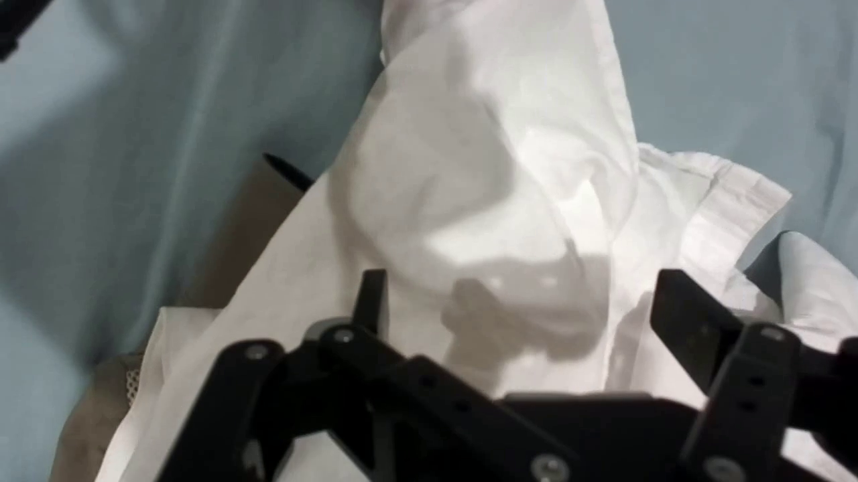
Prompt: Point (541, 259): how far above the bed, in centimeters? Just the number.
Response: 5

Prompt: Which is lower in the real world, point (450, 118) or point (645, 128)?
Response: point (645, 128)

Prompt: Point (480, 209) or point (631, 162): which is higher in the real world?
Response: point (480, 209)

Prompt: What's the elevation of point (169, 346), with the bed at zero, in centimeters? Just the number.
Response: 4

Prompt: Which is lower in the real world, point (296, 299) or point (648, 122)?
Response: point (648, 122)

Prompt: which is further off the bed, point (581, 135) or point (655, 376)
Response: point (655, 376)

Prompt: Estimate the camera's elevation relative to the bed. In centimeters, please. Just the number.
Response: 24

